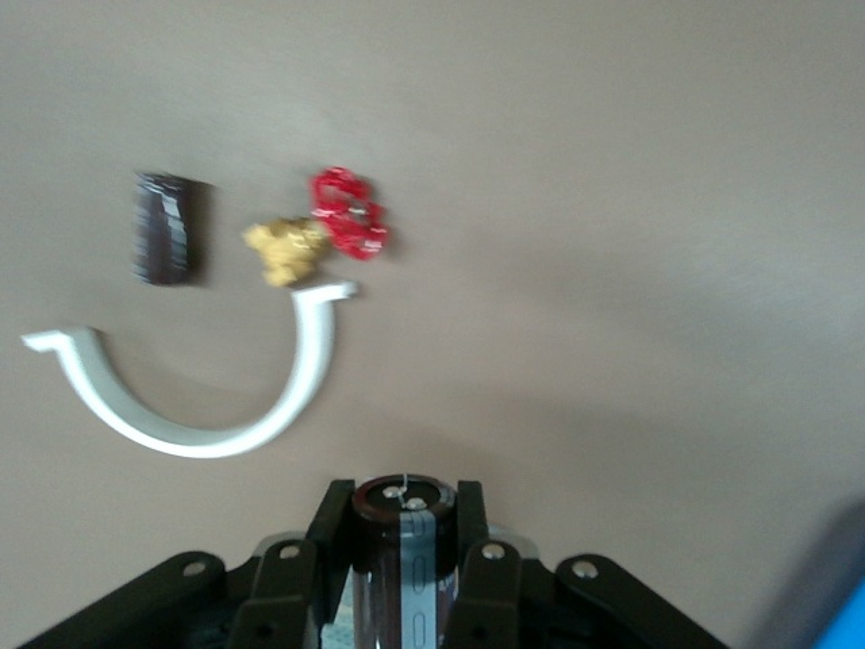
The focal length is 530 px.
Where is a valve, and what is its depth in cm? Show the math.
Location: (360, 235)
Opposite edges: (323, 171), (376, 254)
Apparent size = √((376 − 323)² + (254 − 171)²) = 98 px
Physical size ≈ 4.9 cm
Distance = focal length × physical size ÷ apparent size = 530 × 4.9 ÷ 98 = 26.5 cm
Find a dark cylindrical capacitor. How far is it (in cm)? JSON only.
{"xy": [406, 540], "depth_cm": 13.0}
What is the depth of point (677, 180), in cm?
28.4
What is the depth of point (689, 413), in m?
0.312
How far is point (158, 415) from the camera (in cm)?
34.2
